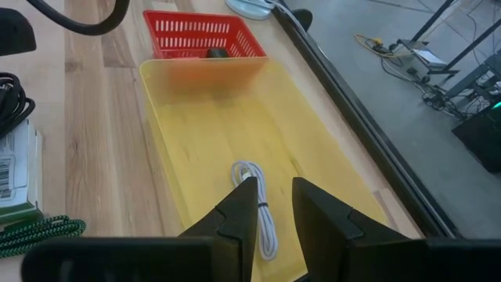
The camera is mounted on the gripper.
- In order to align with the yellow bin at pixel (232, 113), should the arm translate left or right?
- left
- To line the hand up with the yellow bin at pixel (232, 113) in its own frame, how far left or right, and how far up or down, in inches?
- left: 1.6 inches and down: 1.3 inches
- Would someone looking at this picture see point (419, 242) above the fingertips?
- no
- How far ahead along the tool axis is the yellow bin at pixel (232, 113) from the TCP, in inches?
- 10.2 inches
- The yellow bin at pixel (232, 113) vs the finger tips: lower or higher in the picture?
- higher
